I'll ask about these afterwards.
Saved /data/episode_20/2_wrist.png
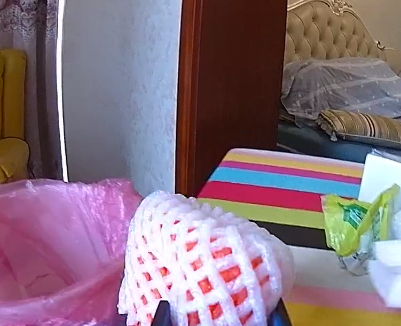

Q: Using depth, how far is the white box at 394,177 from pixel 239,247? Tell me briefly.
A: Around 245 mm, point to point.
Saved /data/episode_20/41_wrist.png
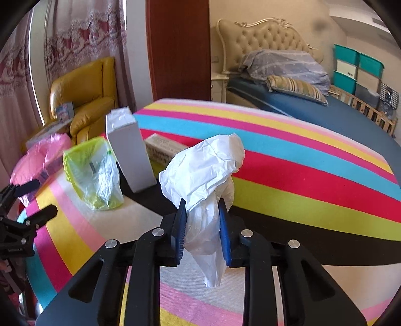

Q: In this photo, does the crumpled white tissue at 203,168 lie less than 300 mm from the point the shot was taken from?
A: Yes.
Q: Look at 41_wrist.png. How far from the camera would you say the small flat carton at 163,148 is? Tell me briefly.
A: 193 mm or so.
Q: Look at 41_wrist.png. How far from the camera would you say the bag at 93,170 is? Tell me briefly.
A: Roughly 153 mm.
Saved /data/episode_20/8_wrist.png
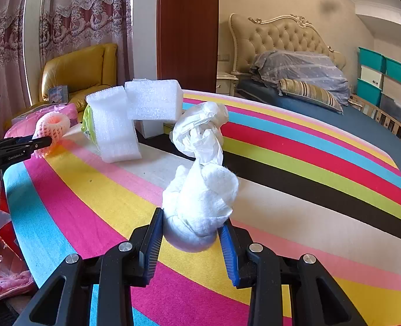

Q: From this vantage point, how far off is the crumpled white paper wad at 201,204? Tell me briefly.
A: The camera is 103 mm from the crumpled white paper wad at 201,204.
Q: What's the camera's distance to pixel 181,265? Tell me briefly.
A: Looks like 124 mm.
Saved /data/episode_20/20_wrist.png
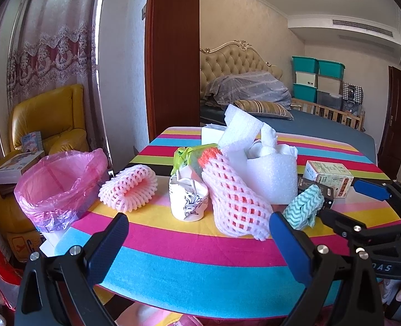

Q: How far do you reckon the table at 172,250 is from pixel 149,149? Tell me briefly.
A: Roughly 330 mm in a straight line.
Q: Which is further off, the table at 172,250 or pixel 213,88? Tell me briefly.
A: Pixel 213,88 sits farther back.
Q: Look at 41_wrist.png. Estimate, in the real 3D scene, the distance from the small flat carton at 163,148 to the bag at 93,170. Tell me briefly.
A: Looks like 95 mm.
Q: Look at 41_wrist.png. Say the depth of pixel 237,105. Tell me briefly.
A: Its depth is about 1570 mm.
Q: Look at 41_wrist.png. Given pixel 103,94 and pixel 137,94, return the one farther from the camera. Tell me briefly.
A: I think pixel 137,94.
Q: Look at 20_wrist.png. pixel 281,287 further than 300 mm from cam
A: No.
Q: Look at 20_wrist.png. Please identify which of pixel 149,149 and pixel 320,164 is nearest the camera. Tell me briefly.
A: Pixel 320,164 is nearer.
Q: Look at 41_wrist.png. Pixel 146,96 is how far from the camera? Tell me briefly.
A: It's about 1351 mm away.
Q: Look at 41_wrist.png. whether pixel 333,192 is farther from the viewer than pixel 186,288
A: Yes.
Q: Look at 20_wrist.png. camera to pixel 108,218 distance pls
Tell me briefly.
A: Its depth is about 225 mm.
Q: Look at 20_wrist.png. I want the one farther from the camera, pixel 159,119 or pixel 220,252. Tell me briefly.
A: Pixel 159,119 is farther.
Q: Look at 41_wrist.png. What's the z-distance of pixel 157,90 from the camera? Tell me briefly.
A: It's 600 mm away.
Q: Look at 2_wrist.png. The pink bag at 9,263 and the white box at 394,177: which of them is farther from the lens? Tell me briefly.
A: My answer is the pink bag.
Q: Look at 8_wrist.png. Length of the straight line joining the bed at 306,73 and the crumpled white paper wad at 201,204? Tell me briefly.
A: That's roughly 1910 mm.
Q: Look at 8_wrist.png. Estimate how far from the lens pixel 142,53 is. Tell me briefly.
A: That's 1325 mm.
